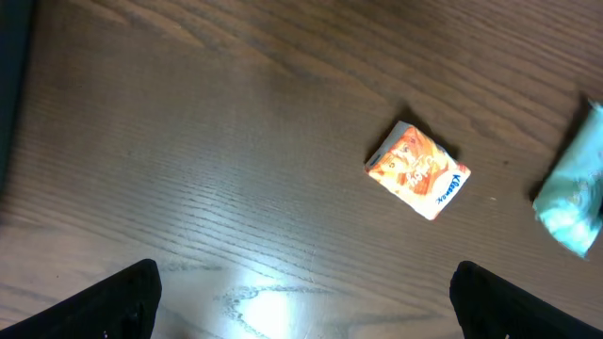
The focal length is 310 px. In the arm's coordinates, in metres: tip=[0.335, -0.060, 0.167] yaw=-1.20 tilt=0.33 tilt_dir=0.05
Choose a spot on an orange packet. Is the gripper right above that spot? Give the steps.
Orange packet: at (417, 169)
Spot straight below the gripper: (281, 180)
Error right in the picture ≈ 0.108 m
Error up in the picture ≈ 0.014 m
Picture right, in the arm's axes = (cos(yaw), sin(yaw)) = (cos(-1.20), sin(-1.20)) = (0.362, -0.932)
Picture up, in the arm's axes = (-sin(yaw), cos(yaw)) = (0.932, 0.362)
Move = error right × picture right + error up × picture up = 0.108 × (0.362, -0.932) + 0.014 × (0.932, 0.362) = (0.052, -0.096) m
Target = tip + move = (0.335, -0.060) + (0.052, -0.096) = (0.387, -0.156) m
Distance to move = √(0.052² + (-0.096)²) = 0.109 m
Lined up (within 0.02 m)? 0.109 ≥ 0.02, so no
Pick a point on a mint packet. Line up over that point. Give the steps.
Mint packet: at (575, 194)
Spot straight below the gripper: (281, 180)
Error right in the picture ≈ 0.269 m
Error up in the picture ≈ -0.012 m
Picture right, in the arm's axes = (cos(yaw), sin(yaw)) = (cos(-1.20), sin(-1.20)) = (0.362, -0.932)
Picture up, in the arm's axes = (-sin(yaw), cos(yaw)) = (0.932, 0.362)
Move = error right × picture right + error up × picture up = 0.269 × (0.362, -0.932) + (-0.012) × (0.932, 0.362) = (0.086, -0.255) m
Target = tip + move = (0.335, -0.060) + (0.086, -0.255) = (0.421, -0.315) m
Distance to move = √(0.086² + (-0.255)²) = 0.269 m
Lined up before the move (within 0.02 m)? 0.269 ≥ 0.02, so no
